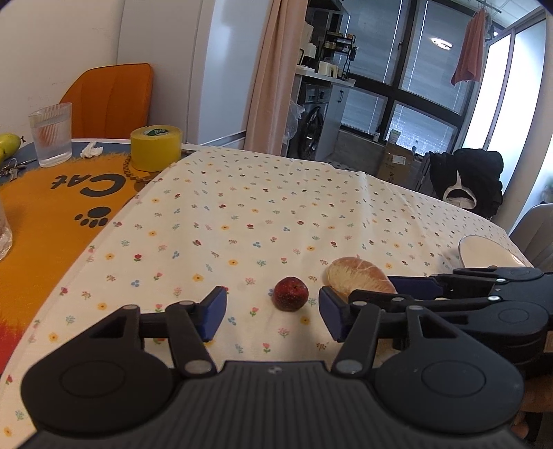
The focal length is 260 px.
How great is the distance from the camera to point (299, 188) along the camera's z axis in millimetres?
356

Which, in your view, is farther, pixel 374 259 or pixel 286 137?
pixel 286 137

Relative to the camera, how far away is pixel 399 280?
0.619 feet

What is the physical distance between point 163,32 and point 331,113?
1.691 meters

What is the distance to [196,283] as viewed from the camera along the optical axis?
17.2cm

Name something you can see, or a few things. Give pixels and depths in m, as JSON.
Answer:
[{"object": "floral cloth", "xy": [242, 214], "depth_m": 0.277}, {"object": "small red fruit", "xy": [290, 298], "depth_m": 0.179}]

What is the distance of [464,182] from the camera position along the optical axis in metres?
0.944

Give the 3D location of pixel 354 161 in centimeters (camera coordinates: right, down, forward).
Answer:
(85.7, -75.3, 261.6)

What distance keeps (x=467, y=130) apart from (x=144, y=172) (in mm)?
2679

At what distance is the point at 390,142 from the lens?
2.345 m

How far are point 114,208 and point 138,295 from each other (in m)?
0.138

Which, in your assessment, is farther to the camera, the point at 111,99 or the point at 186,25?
the point at 111,99

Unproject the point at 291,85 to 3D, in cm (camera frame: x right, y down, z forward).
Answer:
(7.9, -68.8, 107.6)

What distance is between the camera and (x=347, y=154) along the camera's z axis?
2625 millimetres

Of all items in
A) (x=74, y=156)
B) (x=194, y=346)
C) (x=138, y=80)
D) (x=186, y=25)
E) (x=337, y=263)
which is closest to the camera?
(x=194, y=346)

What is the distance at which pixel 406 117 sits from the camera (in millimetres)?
2257

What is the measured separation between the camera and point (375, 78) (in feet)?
7.248

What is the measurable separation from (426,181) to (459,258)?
3.283 feet
